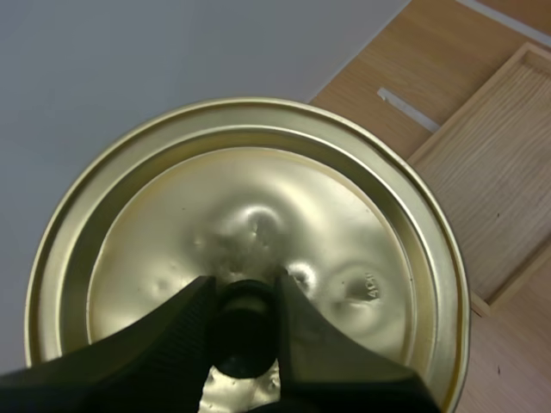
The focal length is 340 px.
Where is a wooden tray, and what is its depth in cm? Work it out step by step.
Position in the image: (485, 165)
Edges: (480, 88), (480, 314)
Apparent size = 314 − 88 = 226 px
Actual size ≈ 23.9 cm
Depth = focal length × actual size / apparent size = 340 × 23.9 / 226 = 36.0 cm
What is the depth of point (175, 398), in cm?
8.7
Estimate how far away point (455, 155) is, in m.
0.366
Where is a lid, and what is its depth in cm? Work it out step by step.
Position in the image: (228, 188)
Edges: (51, 220), (462, 265)
Apparent size = √((462 − 51)² + (265 − 220)²) = 413 px
Actual size ≈ 16.2 cm
Depth = focal length × actual size / apparent size = 340 × 16.2 / 413 = 13.3 cm
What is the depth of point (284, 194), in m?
0.138
